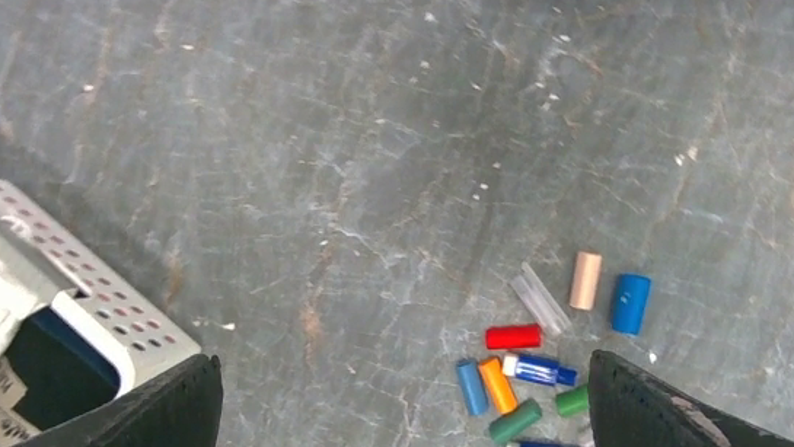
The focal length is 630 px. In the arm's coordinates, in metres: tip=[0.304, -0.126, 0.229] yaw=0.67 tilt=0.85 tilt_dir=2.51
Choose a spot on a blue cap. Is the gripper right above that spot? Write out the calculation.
Blue cap: pixel (630, 299)
Where the gripper would land: (512, 291)
Error right in the picture ~ 0.062 m
Error up in the picture ~ -0.003 m
Picture right, in the arm's axes = (cos(yaw), sin(yaw)) = (cos(0.67), sin(0.67)) = (0.784, 0.621)
Picture up, in the arm's axes = (-sin(yaw), cos(yaw)) = (-0.621, 0.784)
Move = error right * picture right + error up * picture up = 0.062 * (0.784, 0.621) + (-0.003) * (-0.621, 0.784) = (0.050, 0.036) m
Goal = tip + move = (0.304, -0.126) + (0.050, 0.036) = (0.354, -0.090) m
Length of the move = sqrt(0.050**2 + 0.036**2) = 0.062 m
Lined up (within 0.02 m)? 0.062 >= 0.02, so no
